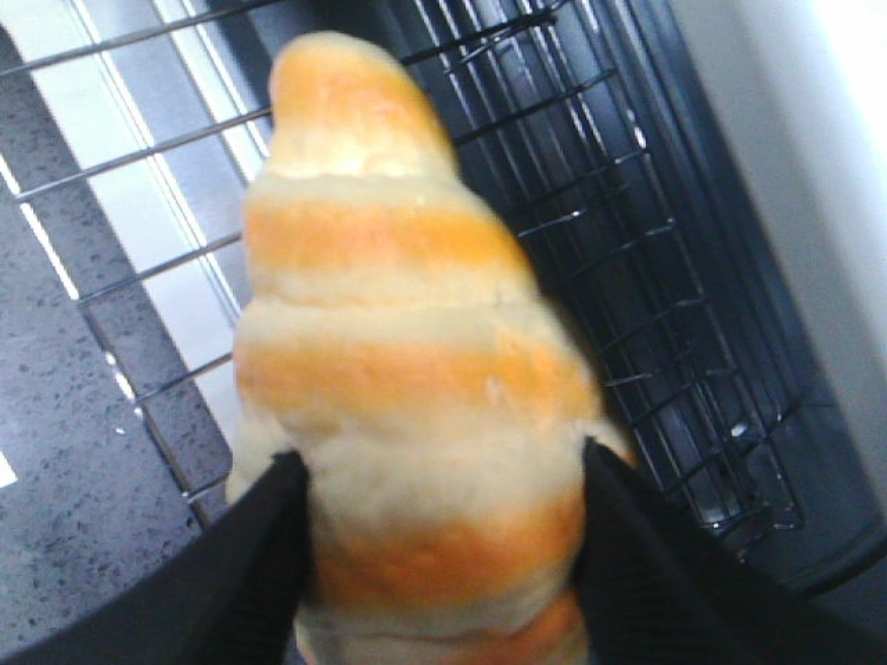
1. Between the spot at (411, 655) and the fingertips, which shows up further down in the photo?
the spot at (411, 655)
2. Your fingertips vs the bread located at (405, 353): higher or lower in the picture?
lower
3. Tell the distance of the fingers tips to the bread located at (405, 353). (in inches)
1.2
